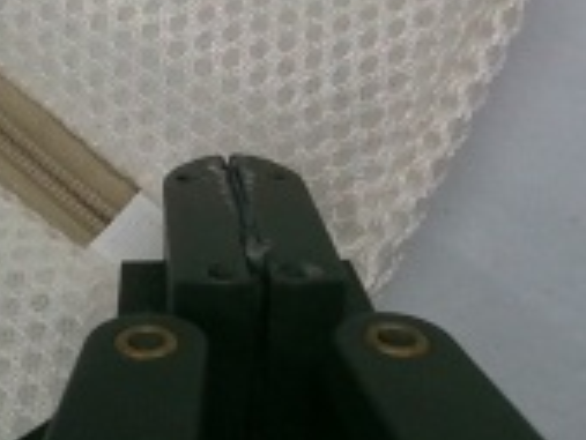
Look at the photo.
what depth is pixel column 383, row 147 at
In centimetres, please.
Roughly 10.4 cm
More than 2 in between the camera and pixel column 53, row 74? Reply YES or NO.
YES
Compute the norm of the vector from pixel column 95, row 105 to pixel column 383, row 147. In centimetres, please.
Roughly 4.1 cm
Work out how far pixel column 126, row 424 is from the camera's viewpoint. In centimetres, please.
Roughly 5.9 cm
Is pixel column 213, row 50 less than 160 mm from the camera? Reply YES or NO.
YES
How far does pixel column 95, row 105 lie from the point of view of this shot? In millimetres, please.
Roughly 105 mm
